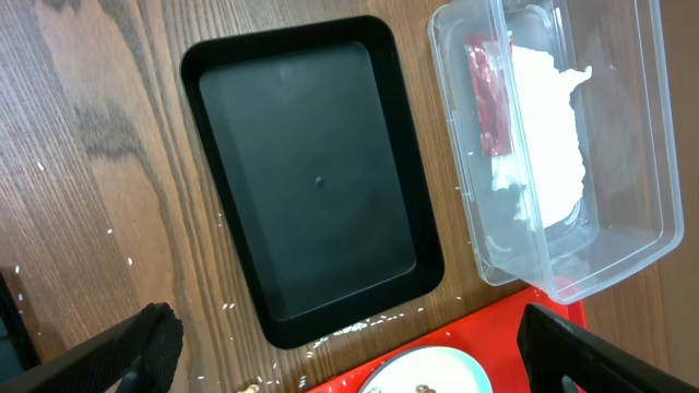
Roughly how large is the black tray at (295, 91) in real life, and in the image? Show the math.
Actual size ≈ 28.5 cm
Opposite edges: (278, 31), (369, 315)
Size in the image = √((369 - 278)² + (315 - 31)²) = 298 px
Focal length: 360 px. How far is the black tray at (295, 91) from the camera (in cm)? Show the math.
Depth = focal length × actual size / size in the image = 360 × 28.5 / 298 = 34.4 cm
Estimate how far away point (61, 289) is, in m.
0.292
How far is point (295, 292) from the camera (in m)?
0.356
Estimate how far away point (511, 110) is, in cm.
30.4
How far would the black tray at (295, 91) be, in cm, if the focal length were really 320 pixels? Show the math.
Depth = focal length × actual size / size in the image = 320 × 28.5 / 298 = 30.6 cm
